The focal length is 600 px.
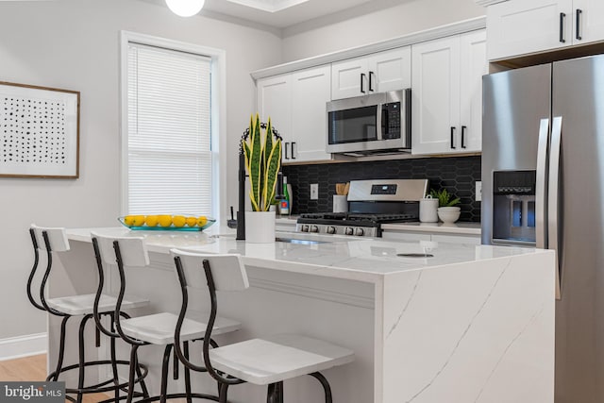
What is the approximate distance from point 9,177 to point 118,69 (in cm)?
115

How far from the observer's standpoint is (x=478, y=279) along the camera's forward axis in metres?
1.82

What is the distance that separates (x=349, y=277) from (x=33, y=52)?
11.4ft

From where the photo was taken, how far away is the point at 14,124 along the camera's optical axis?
406 cm

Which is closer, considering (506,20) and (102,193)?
(506,20)

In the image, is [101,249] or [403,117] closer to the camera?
[101,249]

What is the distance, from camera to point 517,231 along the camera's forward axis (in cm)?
316

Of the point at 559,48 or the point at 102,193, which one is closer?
the point at 559,48

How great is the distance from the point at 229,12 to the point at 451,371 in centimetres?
420

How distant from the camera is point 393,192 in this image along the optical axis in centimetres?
473

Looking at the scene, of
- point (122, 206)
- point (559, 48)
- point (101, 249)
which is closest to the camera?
point (101, 249)

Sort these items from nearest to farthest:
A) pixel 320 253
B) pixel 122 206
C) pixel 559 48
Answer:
pixel 320 253 → pixel 559 48 → pixel 122 206

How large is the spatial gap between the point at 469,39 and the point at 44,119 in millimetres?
2940

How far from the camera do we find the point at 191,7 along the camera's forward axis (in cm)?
301

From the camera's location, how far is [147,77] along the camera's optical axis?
4820mm

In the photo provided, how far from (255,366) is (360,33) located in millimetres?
3828

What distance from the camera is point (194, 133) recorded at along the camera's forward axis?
5.15 m

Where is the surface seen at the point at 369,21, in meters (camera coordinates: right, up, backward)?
(0.56, 1.49, -4.98)

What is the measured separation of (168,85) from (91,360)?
95.0 inches

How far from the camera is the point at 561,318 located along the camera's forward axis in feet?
9.66

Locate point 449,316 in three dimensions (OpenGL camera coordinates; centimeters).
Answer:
(42, -33, -172)

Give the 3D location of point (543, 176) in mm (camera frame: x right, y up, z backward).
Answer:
(1189, 126, -2963)

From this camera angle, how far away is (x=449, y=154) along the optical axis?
416 centimetres
